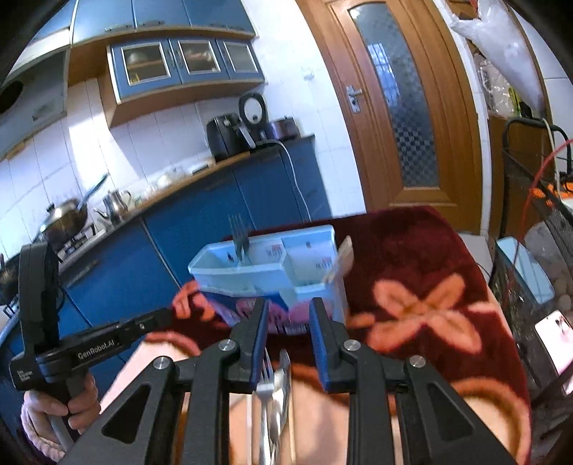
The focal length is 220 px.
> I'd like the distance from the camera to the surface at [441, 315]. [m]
0.210m.
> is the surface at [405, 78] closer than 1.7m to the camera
Yes.
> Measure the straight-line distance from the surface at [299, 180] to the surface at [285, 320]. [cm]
121.7cm.
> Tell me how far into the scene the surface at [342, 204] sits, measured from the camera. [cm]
161.8cm.
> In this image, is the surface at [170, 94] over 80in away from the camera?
No.
